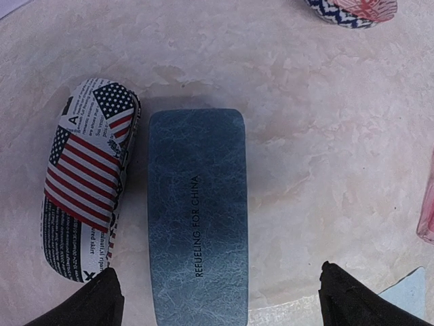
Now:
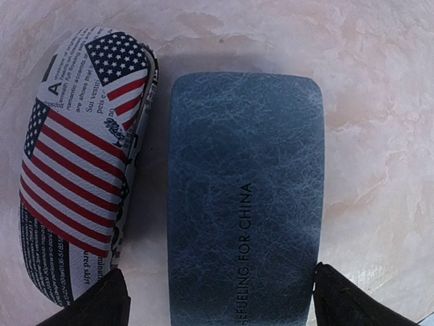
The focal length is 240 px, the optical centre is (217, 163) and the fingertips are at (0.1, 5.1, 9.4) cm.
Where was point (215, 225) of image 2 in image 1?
[176, 203]
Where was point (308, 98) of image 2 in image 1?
[232, 122]
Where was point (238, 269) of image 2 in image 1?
[193, 233]
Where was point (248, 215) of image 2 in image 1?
[197, 196]
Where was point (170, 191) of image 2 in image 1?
[149, 183]
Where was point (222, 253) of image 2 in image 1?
[182, 222]
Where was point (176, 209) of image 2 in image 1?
[153, 194]
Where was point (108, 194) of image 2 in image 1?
[109, 188]
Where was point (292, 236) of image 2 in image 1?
[226, 209]
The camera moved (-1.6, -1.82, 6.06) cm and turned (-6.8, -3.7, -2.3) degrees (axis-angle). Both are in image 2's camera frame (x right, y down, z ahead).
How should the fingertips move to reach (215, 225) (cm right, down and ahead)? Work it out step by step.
In image 1: (176, 203)
Lens distortion: small
Without the rotation = (176, 203) rotated by (6.8, 3.7, 2.3) degrees = (191, 173)
Shift in y = 173 − 225 = -52 px
Pixels from centre = 173 − 163 = 10 px
Depth = (focal length × move down − pixels from centre × move ahead) / shift = (240 × (-1.82) − 10 × 6.06) / (-52) = (-436.8 − 60.6) / (-52) = -497.4 / (-52) = 9.6 cm
Right of the camera = (x − centre x) × depth / focal length = (215 − 217) × 9.6 / 240 = -0.1 cm
Down from the camera = (y − centre y) × depth / focal length = (225 − 163) × 9.6 / 240 = 2.5 cm
Offset = (right, down, depth) − fingertips = (-0.1, 2.5, 9.6) − (0.1, 5.1, 9.4) = (-0.2, -2.6, 0.2) cm
Between the fingers? no
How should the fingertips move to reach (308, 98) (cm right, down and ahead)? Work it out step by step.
In image 1: (232, 122)
Lens distortion: too large to triangulate
Depth by eye ≈ 9.2 cm
Right of the camera ≈ 3.8 cm
Down from the camera ≈ -2.7 cm
Offset = (right, down, depth) − fingertips = (3.8, -2.7, 9.2) − (0.1, 5.1, 9.4) = (3.7, -7.8, -0.2) cm
Between the fingers? no
